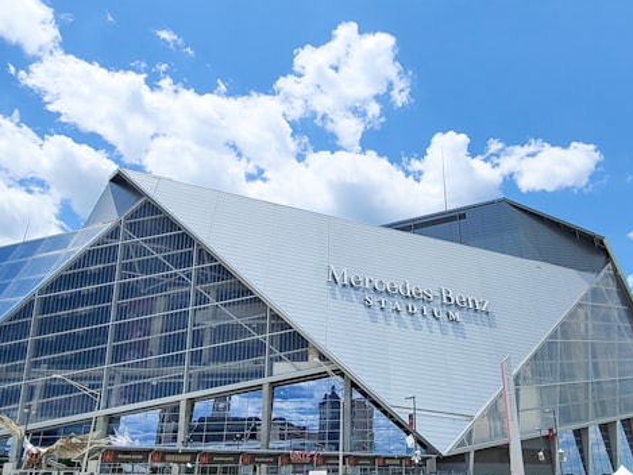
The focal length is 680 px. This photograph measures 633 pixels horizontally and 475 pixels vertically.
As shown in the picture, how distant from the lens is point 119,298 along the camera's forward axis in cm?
7089

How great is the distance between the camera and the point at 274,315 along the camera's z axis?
2546 inches

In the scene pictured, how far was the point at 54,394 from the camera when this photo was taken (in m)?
69.3

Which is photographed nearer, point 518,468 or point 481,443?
point 518,468

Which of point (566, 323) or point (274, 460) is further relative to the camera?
point (566, 323)

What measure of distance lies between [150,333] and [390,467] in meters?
26.6

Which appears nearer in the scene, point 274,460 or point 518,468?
point 518,468

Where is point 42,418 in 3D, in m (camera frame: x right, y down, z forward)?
(-26.06, 17.50, 68.34)

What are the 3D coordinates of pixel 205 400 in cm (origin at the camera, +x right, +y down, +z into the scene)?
(-1030, 1549, 6594)

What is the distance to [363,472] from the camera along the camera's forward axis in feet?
199

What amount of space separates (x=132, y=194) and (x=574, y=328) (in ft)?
167

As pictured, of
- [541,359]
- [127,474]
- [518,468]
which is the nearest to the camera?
[518,468]

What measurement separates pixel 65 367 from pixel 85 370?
2.32 meters

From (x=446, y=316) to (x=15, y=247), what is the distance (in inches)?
1941

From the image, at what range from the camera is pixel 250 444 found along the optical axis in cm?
6310

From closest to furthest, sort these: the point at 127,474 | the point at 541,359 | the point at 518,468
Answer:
the point at 518,468 → the point at 127,474 → the point at 541,359

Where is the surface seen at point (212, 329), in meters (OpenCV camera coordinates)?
(-9.74, 8.89, 66.38)

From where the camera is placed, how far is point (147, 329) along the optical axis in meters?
68.8

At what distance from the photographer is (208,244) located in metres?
65.3

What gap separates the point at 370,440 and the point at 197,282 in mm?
22475

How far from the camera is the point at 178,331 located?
221ft

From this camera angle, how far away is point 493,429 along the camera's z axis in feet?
209

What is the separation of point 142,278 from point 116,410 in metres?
13.0
